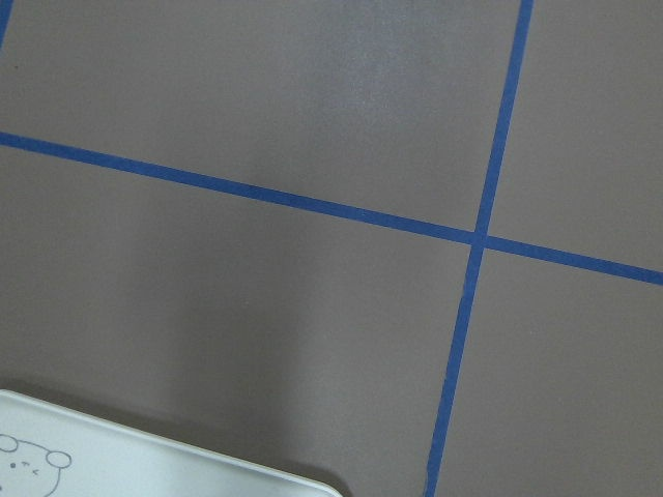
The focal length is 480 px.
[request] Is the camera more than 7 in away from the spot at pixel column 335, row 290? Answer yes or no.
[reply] Yes.
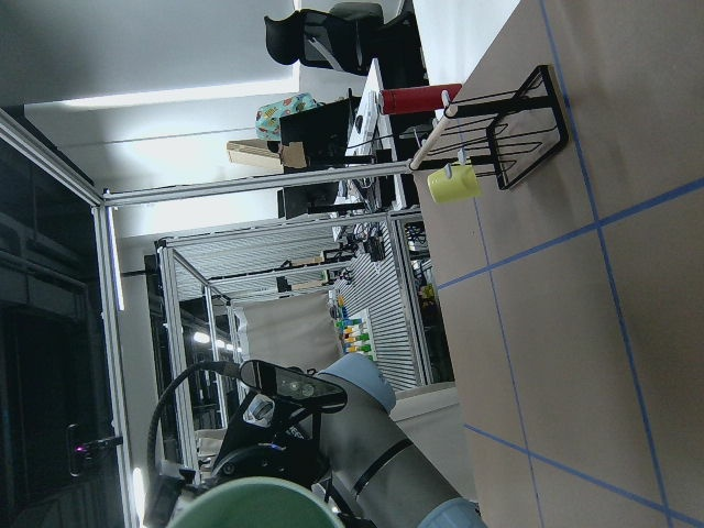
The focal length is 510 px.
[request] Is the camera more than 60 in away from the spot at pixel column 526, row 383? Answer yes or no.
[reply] No.
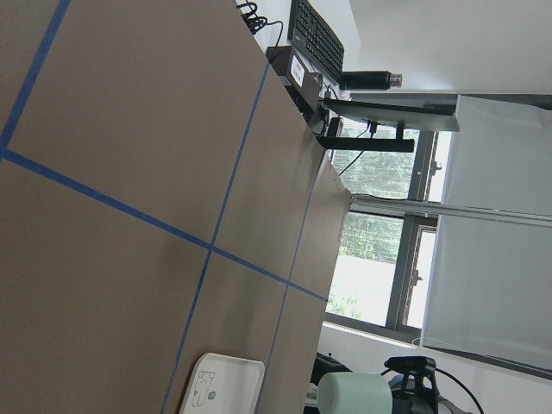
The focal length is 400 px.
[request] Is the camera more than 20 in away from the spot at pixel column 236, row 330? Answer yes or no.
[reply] Yes.
